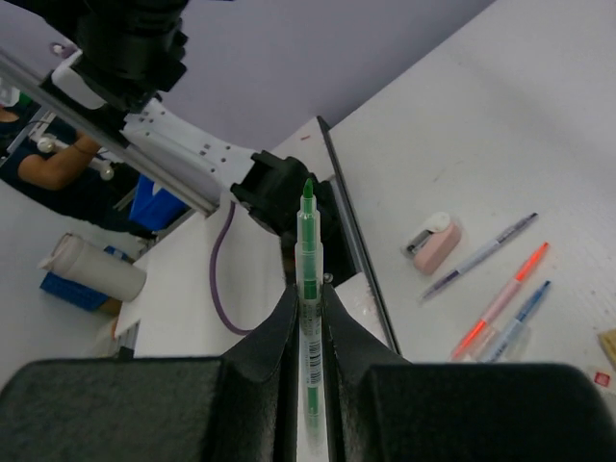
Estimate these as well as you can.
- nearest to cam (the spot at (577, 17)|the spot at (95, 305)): The spot at (577, 17)
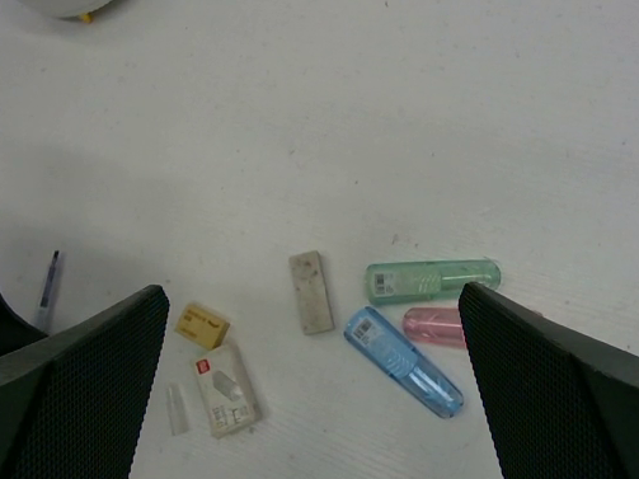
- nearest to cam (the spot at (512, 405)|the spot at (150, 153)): The spot at (512, 405)
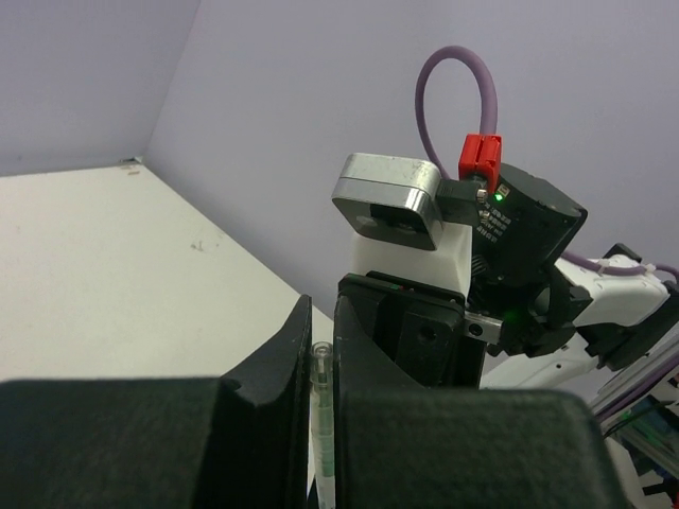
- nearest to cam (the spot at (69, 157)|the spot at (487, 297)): The spot at (487, 297)
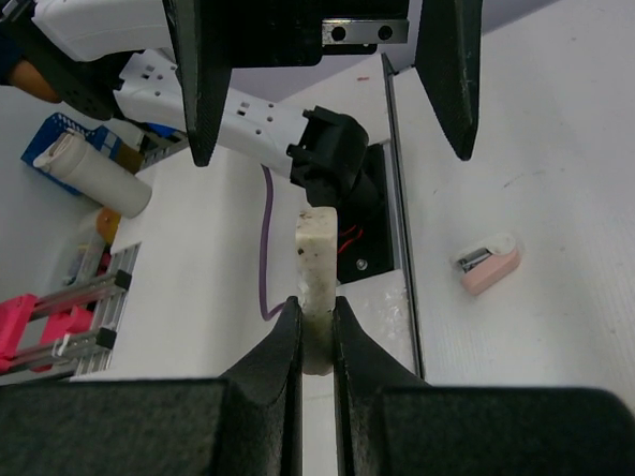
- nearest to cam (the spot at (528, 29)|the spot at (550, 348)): The spot at (550, 348)
